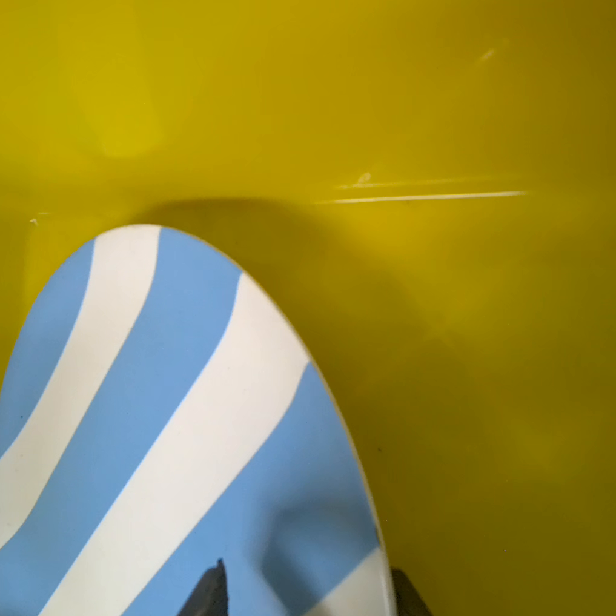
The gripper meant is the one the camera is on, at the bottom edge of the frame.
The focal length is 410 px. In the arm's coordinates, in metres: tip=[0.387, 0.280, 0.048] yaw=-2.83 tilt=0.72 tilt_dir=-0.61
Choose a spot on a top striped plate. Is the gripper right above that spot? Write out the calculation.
Top striped plate: at (174, 451)
Spot straight below the gripper: (302, 581)
Gap right in the image ≈ -0.047 m
Gap up in the image ≈ 0.026 m
Image right, in the arm's axes = (cos(yaw), sin(yaw)) = (cos(-2.83), sin(-2.83)) = (-0.952, -0.307)
Image up, in the arm's axes = (-sin(yaw), cos(yaw)) = (0.307, -0.952)
Move = gap right × image right + gap up × image up = -0.047 × (-0.952, -0.307) + 0.026 × (0.307, -0.952) = (0.053, -0.010) m
Target = tip + move = (0.387, 0.280) + (0.053, -0.010) = (0.440, 0.270) m
Length of the move = √(0.053² + (-0.010)²) = 0.054 m
Lined up (within 0.02 m)? 0.054 ≥ 0.02, so no
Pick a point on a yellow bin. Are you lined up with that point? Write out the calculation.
Yellow bin: at (553, 212)
Spot straight below the gripper: (302, 581)
Gap right in the image ≈ 0.057 m
Gap up in the image ≈ 0.079 m
Image right, in the arm's axes = (cos(yaw), sin(yaw)) = (cos(-2.83), sin(-2.83)) = (-0.952, -0.307)
Image up, in the arm's axes = (-sin(yaw), cos(yaw)) = (0.307, -0.952)
Move = gap right × image right + gap up × image up = 0.057 × (-0.952, -0.307) + 0.079 × (0.307, -0.952) = (-0.030, -0.093) m
Target = tip + move = (0.387, 0.280) + (-0.030, -0.093) = (0.357, 0.187) m
Length of the move = √((-0.030)² + (-0.093)²) = 0.098 m
Lined up (within 0.02 m)? 0.098 ≥ 0.02, so no
